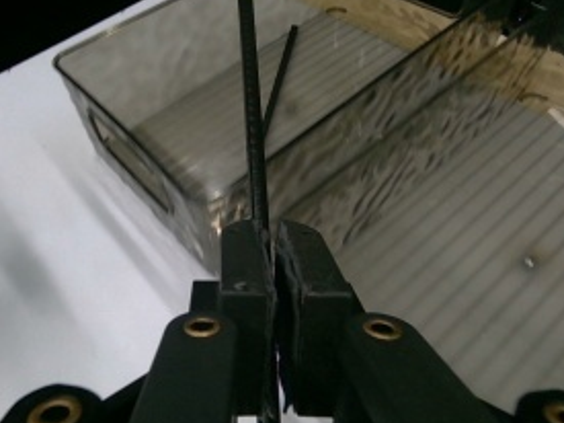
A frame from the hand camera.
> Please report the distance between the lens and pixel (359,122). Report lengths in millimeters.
Close to 246mm.
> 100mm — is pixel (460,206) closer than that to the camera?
No
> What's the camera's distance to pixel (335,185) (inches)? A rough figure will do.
8in from the camera.
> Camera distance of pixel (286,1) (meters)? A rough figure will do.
0.37m from the camera.
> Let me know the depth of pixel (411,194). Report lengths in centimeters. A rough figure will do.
About 29cm from the camera.
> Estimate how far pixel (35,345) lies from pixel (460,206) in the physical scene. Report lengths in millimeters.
My estimate is 259mm.
